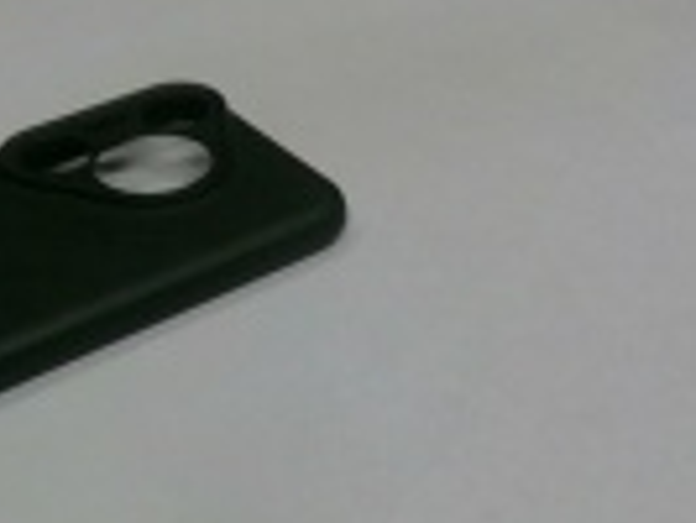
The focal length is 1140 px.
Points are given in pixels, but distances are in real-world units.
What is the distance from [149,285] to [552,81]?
0.15 m

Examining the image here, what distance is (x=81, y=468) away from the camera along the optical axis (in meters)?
0.21

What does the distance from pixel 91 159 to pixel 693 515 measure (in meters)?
0.16

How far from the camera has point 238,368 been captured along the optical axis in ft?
0.77

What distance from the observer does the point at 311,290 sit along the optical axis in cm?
25.6

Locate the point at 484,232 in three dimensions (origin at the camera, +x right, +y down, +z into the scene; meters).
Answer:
(0.032, -0.007, 0.275)

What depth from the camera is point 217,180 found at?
0.892 feet

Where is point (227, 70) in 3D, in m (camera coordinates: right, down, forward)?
(-0.036, -0.056, 0.339)

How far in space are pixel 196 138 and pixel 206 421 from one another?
0.09 meters

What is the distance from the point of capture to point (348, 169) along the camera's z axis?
29.6 centimetres

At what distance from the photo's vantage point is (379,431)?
221mm

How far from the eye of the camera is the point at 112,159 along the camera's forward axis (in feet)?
0.94

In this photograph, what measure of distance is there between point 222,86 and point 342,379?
5.06 inches

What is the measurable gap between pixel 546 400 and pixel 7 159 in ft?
0.46

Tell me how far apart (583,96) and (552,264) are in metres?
0.08

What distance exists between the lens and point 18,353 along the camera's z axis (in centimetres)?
22.7

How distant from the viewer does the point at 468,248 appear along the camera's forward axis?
0.27 meters

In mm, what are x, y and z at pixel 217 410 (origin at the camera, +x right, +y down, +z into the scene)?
(-26, 30, 224)
